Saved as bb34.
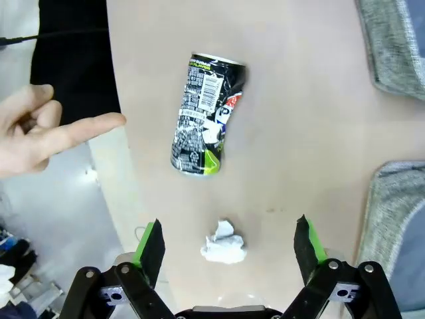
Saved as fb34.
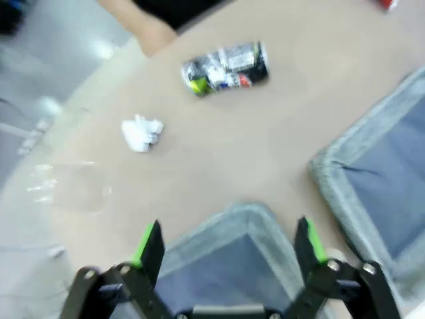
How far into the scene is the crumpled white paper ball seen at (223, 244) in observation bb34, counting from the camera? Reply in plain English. The crumpled white paper ball seen at (223, 244) in observation bb34 has a depth from the camera of 26.1 centimetres.
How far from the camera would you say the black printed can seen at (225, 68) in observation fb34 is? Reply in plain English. The distance from the camera to the black printed can seen at (225, 68) in observation fb34 is 30.0 centimetres.
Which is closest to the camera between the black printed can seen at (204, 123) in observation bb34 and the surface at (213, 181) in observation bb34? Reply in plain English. Looking at the black printed can seen at (204, 123) in observation bb34 and the surface at (213, 181) in observation bb34, the camera sits closer to the black printed can seen at (204, 123) in observation bb34.
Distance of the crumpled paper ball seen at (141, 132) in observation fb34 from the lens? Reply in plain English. The crumpled paper ball seen at (141, 132) in observation fb34 lies at roughly 33.4 centimetres from the camera.
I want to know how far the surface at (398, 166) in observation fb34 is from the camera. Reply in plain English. The estimated depth of the surface at (398, 166) in observation fb34 from the camera is 26.0 centimetres.
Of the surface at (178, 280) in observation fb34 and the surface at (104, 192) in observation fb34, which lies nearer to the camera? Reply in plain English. Of the surface at (178, 280) in observation fb34 and the surface at (104, 192) in observation fb34, nearest the camera position is the surface at (178, 280) in observation fb34.
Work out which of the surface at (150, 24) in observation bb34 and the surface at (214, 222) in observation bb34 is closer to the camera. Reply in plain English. Between the surface at (150, 24) in observation bb34 and the surface at (214, 222) in observation bb34, the one more in the foreground is the surface at (150, 24) in observation bb34.
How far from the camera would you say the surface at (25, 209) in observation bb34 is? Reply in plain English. The depth of the surface at (25, 209) in observation bb34 is 213.5 centimetres.
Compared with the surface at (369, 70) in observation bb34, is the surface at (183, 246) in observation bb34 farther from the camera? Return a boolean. True
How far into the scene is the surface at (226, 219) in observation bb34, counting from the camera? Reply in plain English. From the lens, the surface at (226, 219) in observation bb34 is about 28.0 centimetres away.
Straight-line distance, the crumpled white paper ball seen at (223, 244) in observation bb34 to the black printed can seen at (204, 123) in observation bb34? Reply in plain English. From the crumpled white paper ball seen at (223, 244) in observation bb34 to the black printed can seen at (204, 123) in observation bb34 it is 13.7 centimetres.
